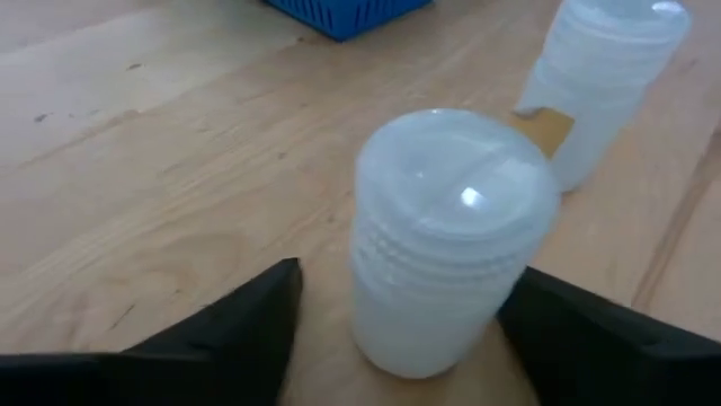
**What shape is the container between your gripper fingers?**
It is roughly cylindrical with a round top.

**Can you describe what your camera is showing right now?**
Two whitish plastic containers stand on a light wooden surface, with part of a blue basket-like object at the top edge and dark gripper fingers on either side of the nearer container.

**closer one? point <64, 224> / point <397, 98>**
Point <64, 224>

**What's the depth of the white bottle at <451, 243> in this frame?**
About 2.2 inches

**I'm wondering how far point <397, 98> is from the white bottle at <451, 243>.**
About 4.5 inches

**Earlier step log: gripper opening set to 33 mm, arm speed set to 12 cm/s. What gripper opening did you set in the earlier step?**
33 mm

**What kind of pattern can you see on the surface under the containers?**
It has a wood grain pattern with a few small dark marks.

